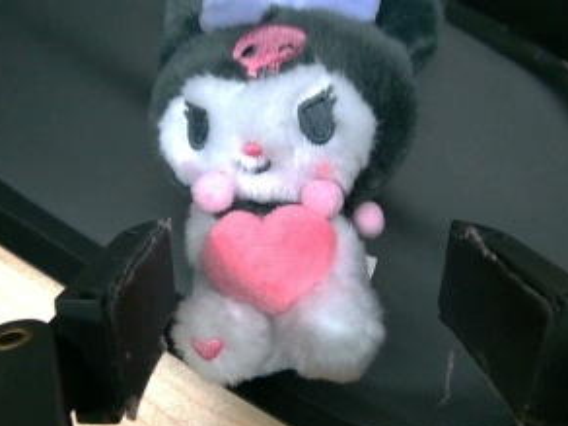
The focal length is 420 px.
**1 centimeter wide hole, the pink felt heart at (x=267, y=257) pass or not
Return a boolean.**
false

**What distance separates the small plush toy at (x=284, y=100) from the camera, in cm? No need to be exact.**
10

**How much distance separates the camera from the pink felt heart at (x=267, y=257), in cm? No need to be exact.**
10

